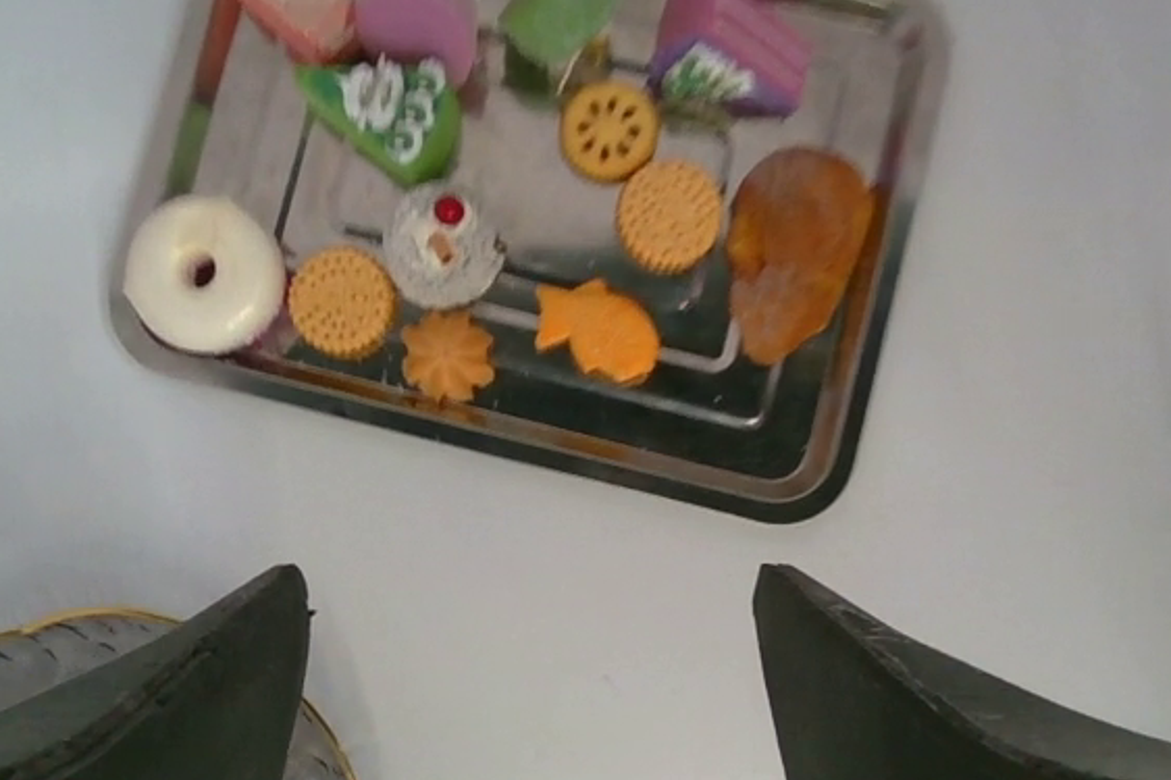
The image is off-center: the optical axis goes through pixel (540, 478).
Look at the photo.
Can you work out the 3D position of the orange-brown pastry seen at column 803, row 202 relative to the camera? Please use x forward, y left, z up and give the numbers in cm.
=> (39.2, -11.5, 12.1)
Please provide the camera-relative position of the cookie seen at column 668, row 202 as an (x, y, z) triple in cm, using the convention x forward, y left, z up.
=> (40.5, -5.8, 12.5)
